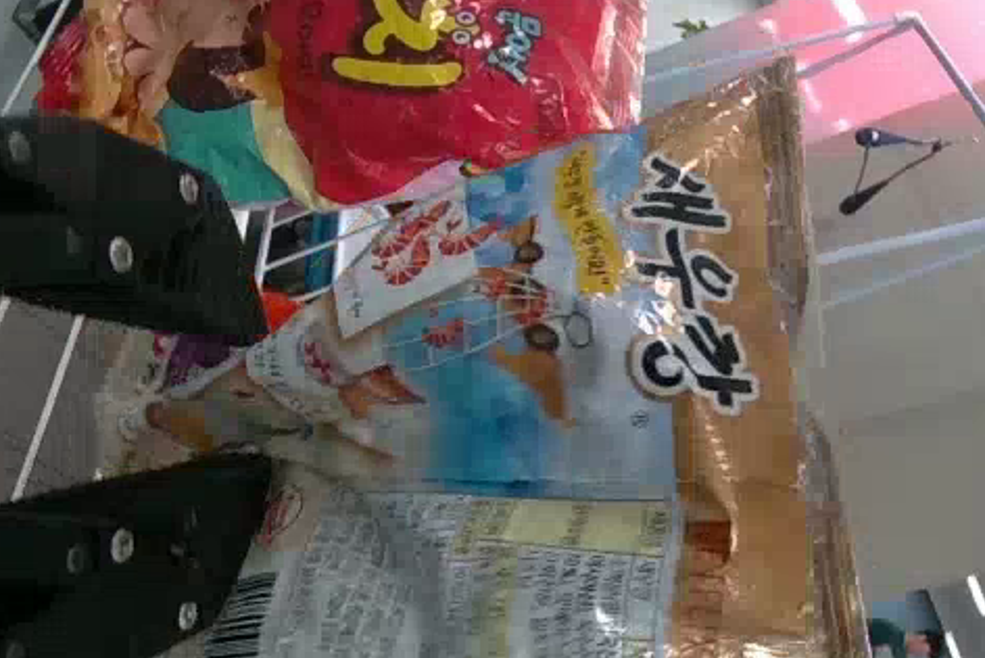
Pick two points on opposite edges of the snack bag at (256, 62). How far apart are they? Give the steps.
Real size ≈ 21.6 cm
Opposite edges: (45, 76), (640, 38)
Size in pixels = √((640 - 45)² + (76 - 38)²) = 596 px
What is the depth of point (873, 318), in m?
1.38
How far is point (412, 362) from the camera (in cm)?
15.3
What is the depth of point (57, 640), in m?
0.11
